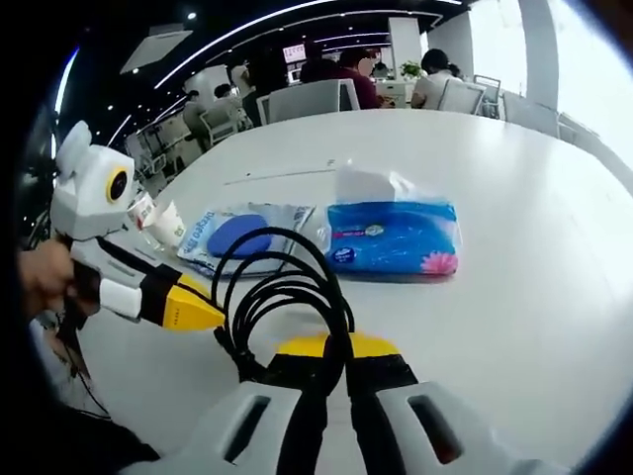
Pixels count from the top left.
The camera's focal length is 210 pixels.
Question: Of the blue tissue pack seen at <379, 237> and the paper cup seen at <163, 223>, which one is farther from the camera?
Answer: paper cup

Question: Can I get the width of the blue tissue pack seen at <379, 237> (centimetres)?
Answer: 7.1

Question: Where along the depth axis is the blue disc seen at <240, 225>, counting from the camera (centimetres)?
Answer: 28.7

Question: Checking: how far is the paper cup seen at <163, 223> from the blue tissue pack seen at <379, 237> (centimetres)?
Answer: 31.4

